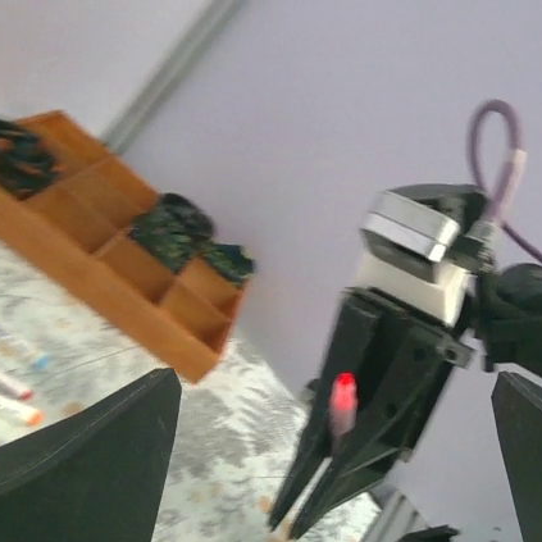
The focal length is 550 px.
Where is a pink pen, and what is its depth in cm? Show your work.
Position in the image: (342, 397)
Opposite edges: (343, 373), (343, 437)
Span in pixels = 437 − 373 = 64 px
Actual span ≈ 3.5 cm
Distance from the camera = focal length × actual span ÷ span in pixels = 550 × 3.5 ÷ 64 = 30.1 cm
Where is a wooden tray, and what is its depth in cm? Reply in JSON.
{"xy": [187, 300], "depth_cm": 68.1}
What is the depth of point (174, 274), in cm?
68.4
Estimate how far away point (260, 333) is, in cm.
85.5
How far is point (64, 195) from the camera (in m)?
0.621
